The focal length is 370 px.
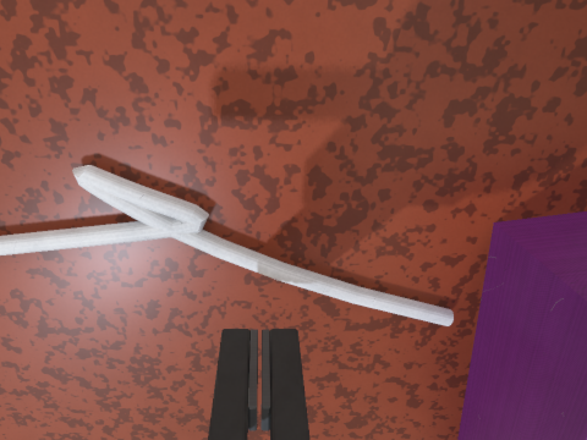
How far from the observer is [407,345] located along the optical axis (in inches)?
5.94

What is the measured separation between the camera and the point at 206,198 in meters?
0.115

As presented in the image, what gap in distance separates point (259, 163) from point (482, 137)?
0.066 metres

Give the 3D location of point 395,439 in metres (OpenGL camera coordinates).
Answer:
(0.048, -0.105, -0.180)

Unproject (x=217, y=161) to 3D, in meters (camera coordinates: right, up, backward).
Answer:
(-0.023, 0.018, -0.110)

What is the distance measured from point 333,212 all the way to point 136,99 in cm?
6.8

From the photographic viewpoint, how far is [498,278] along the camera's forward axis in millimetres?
128

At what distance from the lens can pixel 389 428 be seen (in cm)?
17.6

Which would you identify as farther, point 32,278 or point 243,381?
point 32,278

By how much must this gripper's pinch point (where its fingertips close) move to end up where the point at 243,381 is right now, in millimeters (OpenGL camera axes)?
(-2, -5, 18)

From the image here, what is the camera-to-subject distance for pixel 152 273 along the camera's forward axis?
0.127 m

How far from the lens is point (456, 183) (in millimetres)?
119

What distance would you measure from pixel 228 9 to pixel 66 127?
0.186 ft

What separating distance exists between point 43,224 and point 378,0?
120 mm

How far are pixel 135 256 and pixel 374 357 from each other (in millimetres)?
102

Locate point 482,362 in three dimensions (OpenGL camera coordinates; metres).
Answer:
(0.072, -0.055, -0.147)

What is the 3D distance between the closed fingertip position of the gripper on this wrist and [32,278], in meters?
0.085

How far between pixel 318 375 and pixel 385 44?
0.127 metres

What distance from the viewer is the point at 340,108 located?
0.346 ft

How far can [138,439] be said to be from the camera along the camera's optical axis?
0.556 ft

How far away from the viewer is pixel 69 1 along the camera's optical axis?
0.088 meters
